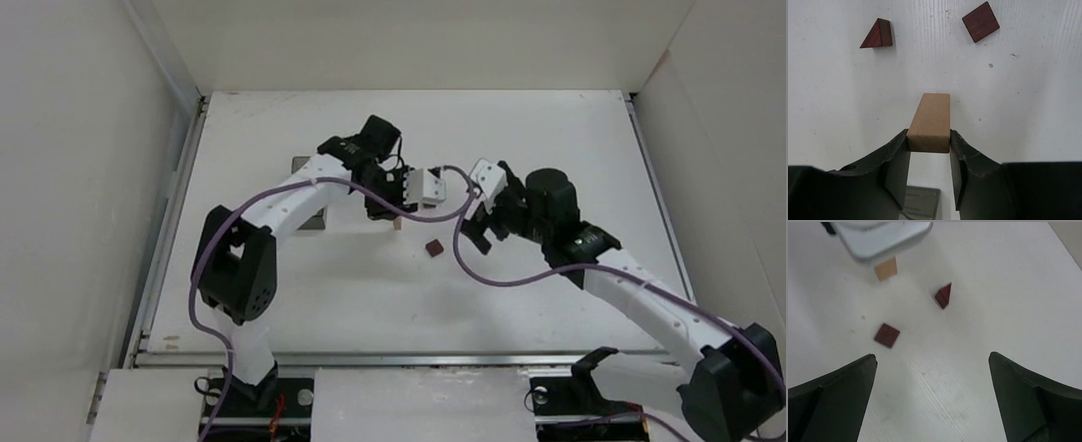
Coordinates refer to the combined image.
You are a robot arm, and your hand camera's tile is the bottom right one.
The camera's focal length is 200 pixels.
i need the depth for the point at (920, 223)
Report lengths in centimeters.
9.1 cm
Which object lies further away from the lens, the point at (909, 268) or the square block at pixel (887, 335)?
the point at (909, 268)
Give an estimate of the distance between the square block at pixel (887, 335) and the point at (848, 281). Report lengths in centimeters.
10.9 cm
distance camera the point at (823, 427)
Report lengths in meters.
0.084 m
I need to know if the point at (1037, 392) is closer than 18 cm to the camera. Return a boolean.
true
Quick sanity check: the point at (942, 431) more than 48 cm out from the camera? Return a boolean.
false
